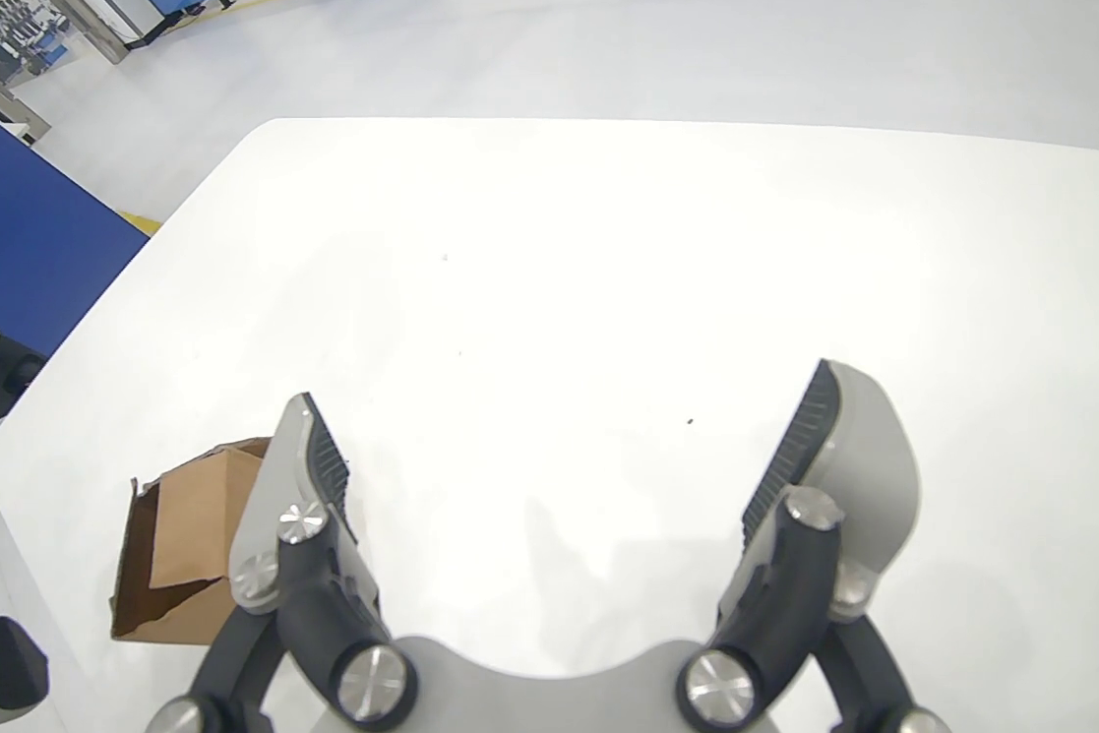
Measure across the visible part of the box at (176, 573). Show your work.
Physical size ≈ 10.5 cm
Opposite edges: (162, 643), (202, 455)
Apparent size = √((202 − 162)² + (643 − 455)²) = 192 px
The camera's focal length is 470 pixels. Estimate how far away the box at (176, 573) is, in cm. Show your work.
Depth = focal length × physical size / apparent size = 470 × 10.5 / 192 = 25.7 cm
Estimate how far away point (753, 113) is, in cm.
134.5
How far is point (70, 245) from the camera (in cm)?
112.0
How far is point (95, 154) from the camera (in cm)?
346.7
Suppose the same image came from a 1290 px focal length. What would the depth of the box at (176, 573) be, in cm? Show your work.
Depth = focal length × physical size / apparent size = 1290 × 10.5 / 192 = 70.5 cm
